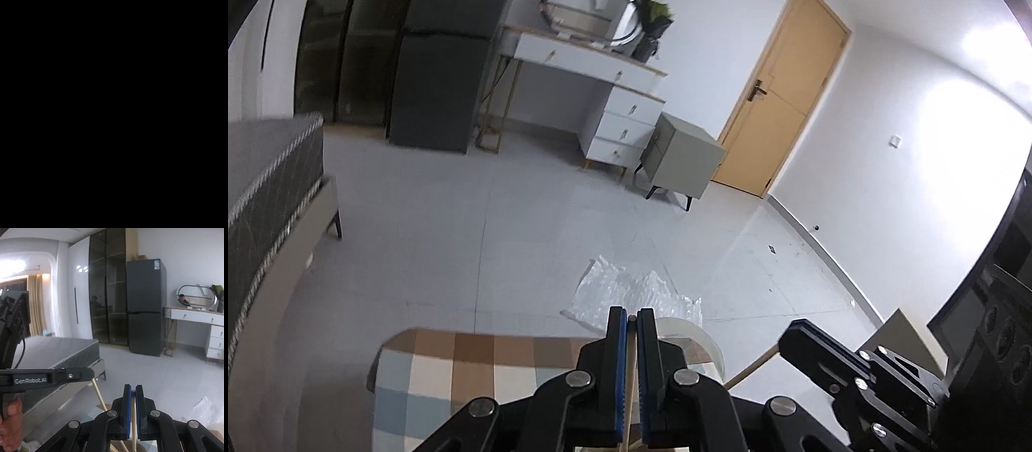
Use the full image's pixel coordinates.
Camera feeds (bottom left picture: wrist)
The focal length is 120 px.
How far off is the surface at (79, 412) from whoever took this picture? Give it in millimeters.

About 871 millimeters.

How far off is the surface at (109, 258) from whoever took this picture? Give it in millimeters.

About 1769 millimeters.

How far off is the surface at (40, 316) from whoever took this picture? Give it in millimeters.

About 3769 millimeters.

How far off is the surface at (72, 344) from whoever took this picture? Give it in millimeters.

About 1189 millimeters.

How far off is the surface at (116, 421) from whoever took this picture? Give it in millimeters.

About 69 millimeters.

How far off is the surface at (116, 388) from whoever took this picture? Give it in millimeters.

About 1147 millimeters.

